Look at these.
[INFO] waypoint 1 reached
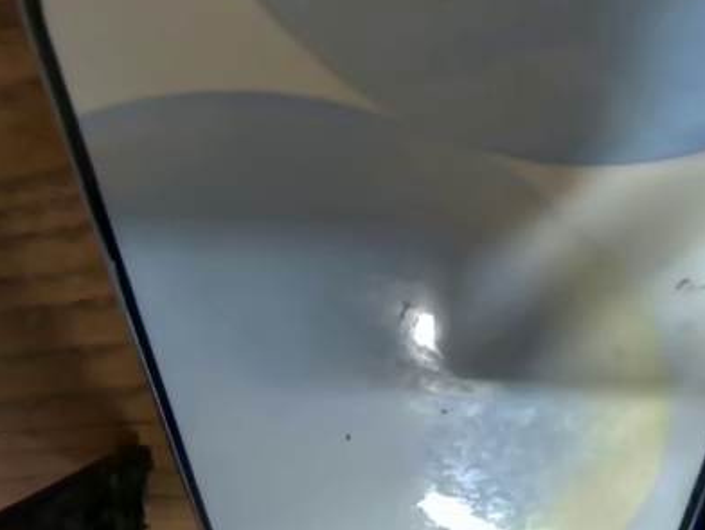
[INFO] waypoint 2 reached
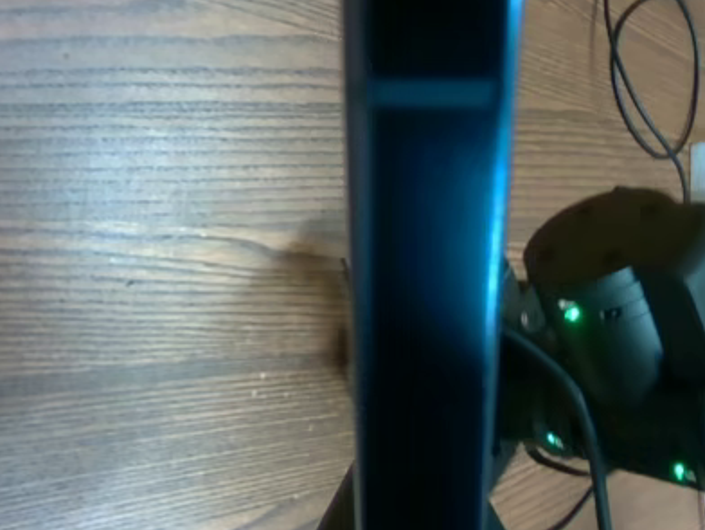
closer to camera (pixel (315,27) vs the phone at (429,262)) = phone at (429,262)
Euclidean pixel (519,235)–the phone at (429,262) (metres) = 0.429
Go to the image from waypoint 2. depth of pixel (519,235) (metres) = 0.458
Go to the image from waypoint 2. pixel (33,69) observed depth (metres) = 0.286
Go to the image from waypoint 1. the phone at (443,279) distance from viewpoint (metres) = 0.064
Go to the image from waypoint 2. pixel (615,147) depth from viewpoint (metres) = 0.524
